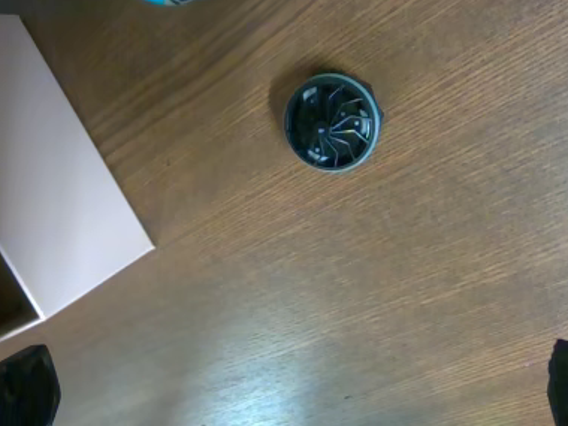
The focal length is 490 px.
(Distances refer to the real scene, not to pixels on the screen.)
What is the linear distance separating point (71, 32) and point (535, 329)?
1.137ft

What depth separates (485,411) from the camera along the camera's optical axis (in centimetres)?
30.7

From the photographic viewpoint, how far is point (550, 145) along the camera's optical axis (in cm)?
24.3

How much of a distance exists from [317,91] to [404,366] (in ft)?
0.608

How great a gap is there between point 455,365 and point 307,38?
0.713ft

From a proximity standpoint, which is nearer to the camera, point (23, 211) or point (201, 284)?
point (23, 211)

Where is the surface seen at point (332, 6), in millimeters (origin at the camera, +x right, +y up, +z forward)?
(26, 111, 257)

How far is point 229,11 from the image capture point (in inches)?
10.95

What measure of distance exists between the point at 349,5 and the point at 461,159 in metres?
0.102

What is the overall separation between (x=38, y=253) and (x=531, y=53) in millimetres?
282

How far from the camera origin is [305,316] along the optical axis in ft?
1.085

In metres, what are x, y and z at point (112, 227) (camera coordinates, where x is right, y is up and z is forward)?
(-0.116, -0.010, 0.330)

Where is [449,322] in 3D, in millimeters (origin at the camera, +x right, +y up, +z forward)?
(100, -66, 295)

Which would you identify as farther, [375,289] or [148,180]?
[148,180]

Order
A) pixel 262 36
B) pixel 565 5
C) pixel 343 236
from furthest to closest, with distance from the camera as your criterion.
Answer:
pixel 343 236, pixel 262 36, pixel 565 5

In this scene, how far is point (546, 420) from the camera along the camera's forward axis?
0.294m

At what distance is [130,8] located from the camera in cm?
30.0

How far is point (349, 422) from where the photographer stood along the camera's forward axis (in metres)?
0.347

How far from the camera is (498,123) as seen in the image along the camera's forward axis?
0.813 feet

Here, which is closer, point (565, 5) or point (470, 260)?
point (565, 5)

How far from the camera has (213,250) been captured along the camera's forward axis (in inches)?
13.36

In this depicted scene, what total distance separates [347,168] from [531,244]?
0.109 meters

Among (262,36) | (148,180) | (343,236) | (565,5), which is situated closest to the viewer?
(565,5)
